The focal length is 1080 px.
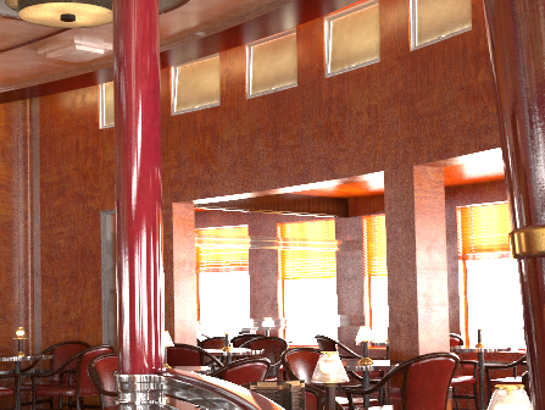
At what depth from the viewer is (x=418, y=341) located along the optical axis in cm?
732

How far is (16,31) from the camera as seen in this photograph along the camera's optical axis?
809 centimetres

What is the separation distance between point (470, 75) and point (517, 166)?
623 centimetres

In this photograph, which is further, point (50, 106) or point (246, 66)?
point (50, 106)

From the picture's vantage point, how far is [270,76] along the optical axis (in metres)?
8.91

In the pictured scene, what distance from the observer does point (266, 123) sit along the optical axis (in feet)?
29.1

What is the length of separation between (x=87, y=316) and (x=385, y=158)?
400 centimetres

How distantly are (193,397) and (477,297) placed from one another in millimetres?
7119

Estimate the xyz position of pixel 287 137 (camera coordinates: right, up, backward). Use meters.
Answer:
(0.12, 0.54, -8.65)

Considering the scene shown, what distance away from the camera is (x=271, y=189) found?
8.79m

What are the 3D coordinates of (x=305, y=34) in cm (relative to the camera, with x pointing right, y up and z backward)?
(26, 133, -852)

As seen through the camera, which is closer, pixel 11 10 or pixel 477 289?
pixel 11 10

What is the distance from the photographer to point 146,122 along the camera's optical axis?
4.70 m

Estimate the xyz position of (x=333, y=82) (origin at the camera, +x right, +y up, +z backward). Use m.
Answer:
(0.46, 0.93, -8.22)

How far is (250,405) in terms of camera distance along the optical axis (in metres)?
2.93

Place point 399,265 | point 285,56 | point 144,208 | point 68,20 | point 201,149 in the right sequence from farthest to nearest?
1. point 201,149
2. point 285,56
3. point 399,265
4. point 68,20
5. point 144,208

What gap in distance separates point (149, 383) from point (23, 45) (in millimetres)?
4649

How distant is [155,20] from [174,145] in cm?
497

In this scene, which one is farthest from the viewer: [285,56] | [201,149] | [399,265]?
[201,149]

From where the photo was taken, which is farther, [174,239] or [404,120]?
[174,239]

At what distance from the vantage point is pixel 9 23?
788 centimetres

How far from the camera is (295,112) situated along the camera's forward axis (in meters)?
8.58

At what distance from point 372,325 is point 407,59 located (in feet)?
15.6
